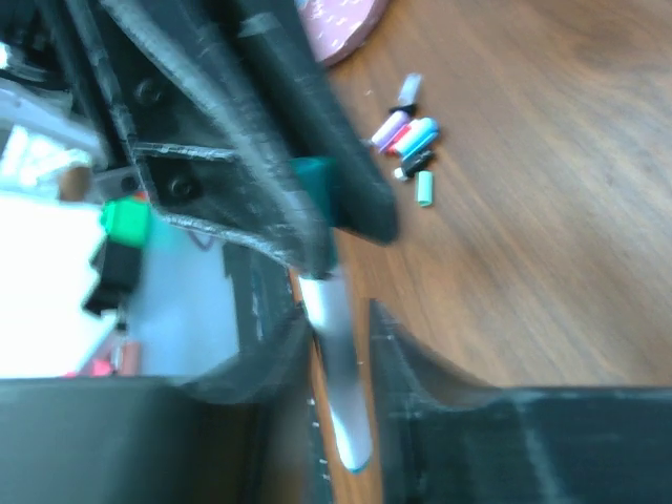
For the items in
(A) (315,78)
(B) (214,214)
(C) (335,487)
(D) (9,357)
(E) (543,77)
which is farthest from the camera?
(D) (9,357)

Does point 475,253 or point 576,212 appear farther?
point 475,253

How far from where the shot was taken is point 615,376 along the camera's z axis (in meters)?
0.238

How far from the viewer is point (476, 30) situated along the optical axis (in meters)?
0.391

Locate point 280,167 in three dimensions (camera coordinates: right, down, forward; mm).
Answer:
(-14, -20, 89)

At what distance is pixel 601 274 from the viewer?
0.844 feet

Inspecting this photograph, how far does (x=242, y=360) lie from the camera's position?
3.56 inches

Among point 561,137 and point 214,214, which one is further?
point 561,137

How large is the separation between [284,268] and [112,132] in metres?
0.373

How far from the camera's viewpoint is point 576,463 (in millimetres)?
30

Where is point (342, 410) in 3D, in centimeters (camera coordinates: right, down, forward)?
(-0.1, 4.9, 13.2)

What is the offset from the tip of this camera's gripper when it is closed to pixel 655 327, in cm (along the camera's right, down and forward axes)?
(17.7, 2.1, 8.1)

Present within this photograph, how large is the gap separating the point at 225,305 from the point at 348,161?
52.3 centimetres

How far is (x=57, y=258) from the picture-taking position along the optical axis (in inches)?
64.77

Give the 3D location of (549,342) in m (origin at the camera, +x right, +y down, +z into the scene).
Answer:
(0.134, 0.055, 0.268)

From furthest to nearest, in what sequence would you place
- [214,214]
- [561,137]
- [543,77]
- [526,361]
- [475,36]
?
[475,36] → [543,77] → [561,137] → [526,361] → [214,214]

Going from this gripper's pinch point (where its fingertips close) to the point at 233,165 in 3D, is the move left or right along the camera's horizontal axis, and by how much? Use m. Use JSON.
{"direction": "left", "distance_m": 0.027}

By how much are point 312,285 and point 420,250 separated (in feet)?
0.871

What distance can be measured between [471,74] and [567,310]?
0.235 metres

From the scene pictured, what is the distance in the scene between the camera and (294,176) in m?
0.091

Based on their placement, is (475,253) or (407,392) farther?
(475,253)

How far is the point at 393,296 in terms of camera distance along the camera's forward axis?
0.375 meters

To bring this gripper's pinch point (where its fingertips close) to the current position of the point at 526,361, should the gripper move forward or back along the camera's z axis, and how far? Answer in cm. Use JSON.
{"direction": "forward", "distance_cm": 12.6}

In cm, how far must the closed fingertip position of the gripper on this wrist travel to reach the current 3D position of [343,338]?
2.6

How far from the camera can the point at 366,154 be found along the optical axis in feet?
0.314

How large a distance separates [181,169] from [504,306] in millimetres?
243

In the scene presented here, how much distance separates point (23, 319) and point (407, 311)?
169.0cm
